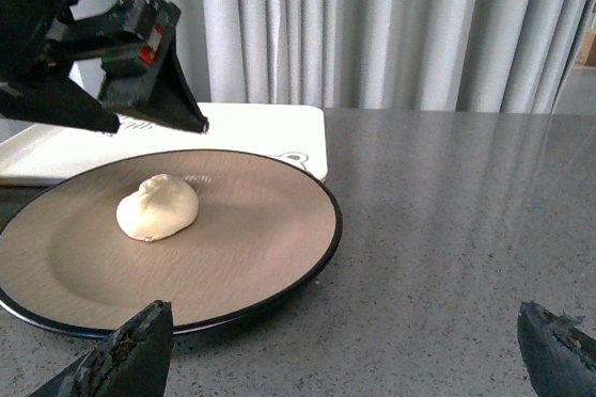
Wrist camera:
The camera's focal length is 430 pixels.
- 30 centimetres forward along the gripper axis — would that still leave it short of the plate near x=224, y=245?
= no
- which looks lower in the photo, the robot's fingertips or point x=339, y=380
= point x=339, y=380
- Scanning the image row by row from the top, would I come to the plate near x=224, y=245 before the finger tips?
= yes
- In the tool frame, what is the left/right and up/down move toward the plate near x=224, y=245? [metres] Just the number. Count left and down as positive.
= (0.06, 0.10)
